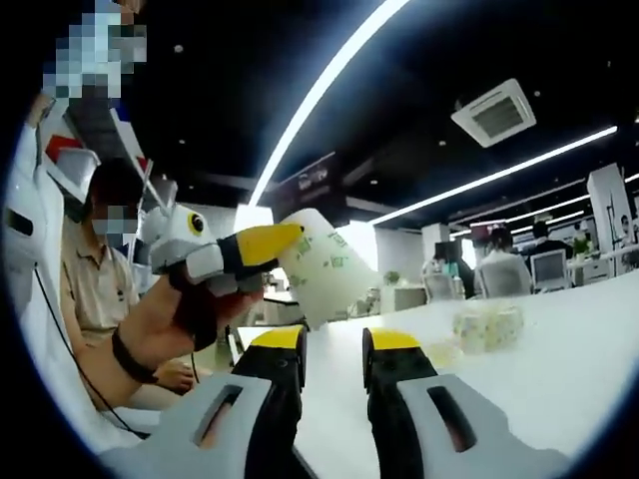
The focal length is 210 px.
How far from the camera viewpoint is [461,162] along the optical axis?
9.902ft

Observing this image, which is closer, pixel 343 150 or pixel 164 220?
pixel 164 220

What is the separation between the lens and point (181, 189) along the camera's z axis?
3880 millimetres

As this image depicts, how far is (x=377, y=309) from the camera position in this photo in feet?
14.96

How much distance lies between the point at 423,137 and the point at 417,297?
3.10 meters

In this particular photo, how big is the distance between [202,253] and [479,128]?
2.84 meters

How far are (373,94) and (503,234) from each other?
6.398 feet

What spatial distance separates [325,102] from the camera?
2.18m

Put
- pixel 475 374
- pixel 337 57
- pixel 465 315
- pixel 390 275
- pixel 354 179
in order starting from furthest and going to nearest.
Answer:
pixel 390 275, pixel 354 179, pixel 337 57, pixel 465 315, pixel 475 374

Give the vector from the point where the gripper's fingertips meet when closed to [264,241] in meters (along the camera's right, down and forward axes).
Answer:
(-0.060, -0.049, 0.021)

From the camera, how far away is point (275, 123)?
2492 mm

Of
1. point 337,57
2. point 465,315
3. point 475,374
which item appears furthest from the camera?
point 337,57

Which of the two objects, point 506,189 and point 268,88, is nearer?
point 268,88

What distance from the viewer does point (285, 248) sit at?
15.6 cm

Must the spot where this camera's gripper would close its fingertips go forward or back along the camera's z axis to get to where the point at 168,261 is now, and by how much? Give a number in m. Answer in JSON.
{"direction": "forward", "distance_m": 0.034}

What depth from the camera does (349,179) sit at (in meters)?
3.97

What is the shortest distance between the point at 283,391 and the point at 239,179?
4.28m

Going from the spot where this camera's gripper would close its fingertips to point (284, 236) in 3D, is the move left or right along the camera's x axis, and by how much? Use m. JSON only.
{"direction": "left", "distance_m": 0.046}

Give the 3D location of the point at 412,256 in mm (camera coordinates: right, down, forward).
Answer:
(2444, 731, 6020)

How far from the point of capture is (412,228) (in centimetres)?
616.3

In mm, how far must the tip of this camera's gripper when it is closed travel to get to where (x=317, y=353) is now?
412

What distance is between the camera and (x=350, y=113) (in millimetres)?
2337

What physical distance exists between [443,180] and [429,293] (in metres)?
2.55

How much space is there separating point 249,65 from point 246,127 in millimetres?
1052

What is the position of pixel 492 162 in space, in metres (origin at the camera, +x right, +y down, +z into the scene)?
(2.878, -1.262, 2.816)

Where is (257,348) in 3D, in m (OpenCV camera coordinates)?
(-0.034, 0.053, 0.081)

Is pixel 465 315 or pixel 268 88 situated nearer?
pixel 465 315
